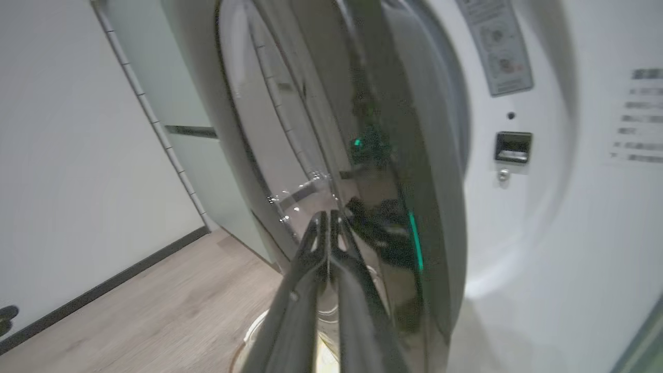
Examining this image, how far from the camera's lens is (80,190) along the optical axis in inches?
37.48

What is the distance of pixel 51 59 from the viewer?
809 millimetres

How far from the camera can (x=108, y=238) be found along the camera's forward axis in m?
1.043

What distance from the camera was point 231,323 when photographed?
0.690m

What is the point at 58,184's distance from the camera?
0.905 metres

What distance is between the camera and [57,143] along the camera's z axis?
0.890m

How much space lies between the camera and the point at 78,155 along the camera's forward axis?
931mm
